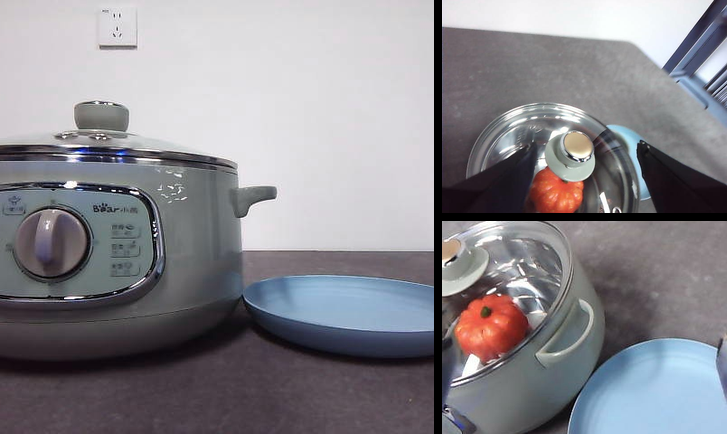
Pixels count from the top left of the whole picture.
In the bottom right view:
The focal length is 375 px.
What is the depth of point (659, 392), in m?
0.411
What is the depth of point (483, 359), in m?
0.425
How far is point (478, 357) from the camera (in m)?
0.426
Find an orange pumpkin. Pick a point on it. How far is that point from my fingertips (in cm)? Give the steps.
Where the fingertips would meet: at (587, 348), depth ≈ 13.4 cm
Orange pumpkin: at (490, 327), depth ≈ 41.5 cm
Ahead = object depth - fingertip depth = 41.5 - 13.4 = 28.1 cm
Right of the fingertips ≈ -10.7 cm
Down from the fingertips ≈ 3.2 cm
Straight-line distance = sqrt(ahead^2 + right^2 + down^2) = sqrt(28.1^2 + (-10.7)^2 + 3.2^2) = 30.2 cm
